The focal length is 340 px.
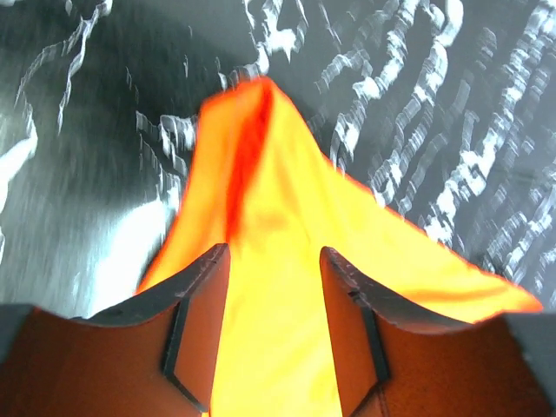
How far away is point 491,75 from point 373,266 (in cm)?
22.3

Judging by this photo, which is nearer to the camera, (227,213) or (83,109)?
(83,109)

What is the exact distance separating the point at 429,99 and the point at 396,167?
6.6 centimetres

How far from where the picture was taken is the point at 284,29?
21.2 cm

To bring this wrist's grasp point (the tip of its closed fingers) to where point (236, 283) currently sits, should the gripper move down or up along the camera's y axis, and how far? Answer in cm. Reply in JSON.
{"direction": "down", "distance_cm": 3.1}

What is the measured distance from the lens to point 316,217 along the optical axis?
0.251 meters

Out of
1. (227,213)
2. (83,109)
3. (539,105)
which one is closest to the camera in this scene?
(83,109)

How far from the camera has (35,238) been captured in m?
0.176

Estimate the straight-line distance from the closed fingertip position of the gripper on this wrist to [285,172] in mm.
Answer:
90

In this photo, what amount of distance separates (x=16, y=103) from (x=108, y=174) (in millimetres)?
50

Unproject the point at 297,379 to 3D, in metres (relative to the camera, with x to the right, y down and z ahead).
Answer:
(0.016, 0.150, 0.301)

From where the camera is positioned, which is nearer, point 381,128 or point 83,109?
point 83,109

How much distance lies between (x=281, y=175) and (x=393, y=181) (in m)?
0.128

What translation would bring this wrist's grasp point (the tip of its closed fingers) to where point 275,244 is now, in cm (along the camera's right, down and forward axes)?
(-0.1, 0.4, 9.0)

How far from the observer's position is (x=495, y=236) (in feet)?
1.417

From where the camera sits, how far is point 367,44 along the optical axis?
24.6 centimetres

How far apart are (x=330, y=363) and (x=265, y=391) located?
0.066 meters

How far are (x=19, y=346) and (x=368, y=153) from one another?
0.271 m

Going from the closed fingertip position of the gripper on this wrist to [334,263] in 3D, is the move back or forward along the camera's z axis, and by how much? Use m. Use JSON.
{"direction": "back", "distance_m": 0.025}

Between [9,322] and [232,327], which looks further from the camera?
[232,327]

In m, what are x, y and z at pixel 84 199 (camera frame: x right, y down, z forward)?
(-0.106, -0.007, 0.183)

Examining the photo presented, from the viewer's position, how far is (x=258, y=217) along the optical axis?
22.5 centimetres

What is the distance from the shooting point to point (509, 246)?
46.0cm

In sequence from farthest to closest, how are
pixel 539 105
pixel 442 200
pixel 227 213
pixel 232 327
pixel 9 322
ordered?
pixel 539 105 > pixel 442 200 > pixel 232 327 > pixel 227 213 > pixel 9 322

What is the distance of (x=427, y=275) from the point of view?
0.360m

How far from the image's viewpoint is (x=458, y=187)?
357mm

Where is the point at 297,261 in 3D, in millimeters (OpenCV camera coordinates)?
(14, 38, 257)
